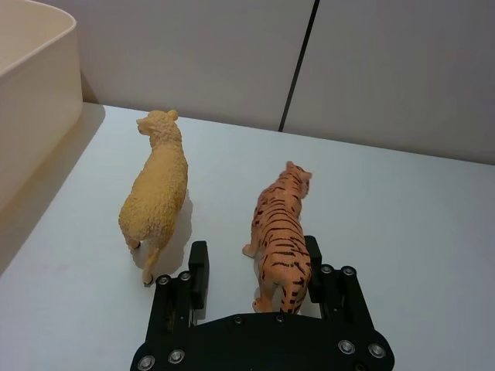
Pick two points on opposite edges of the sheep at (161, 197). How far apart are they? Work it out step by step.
True size ~ 2.7 cm
Opposite edges: (130, 192), (183, 202)
Size in pixels = sqrt((183 - 130)**2 + (202 - 192)**2) = 54 px
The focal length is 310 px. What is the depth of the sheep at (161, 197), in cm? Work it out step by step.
Depth = focal length * true size / size in pixels = 310 * 2.7 / 54 = 15.5 cm
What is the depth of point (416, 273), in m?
0.214
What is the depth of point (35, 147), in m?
0.195
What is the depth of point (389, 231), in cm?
24.2
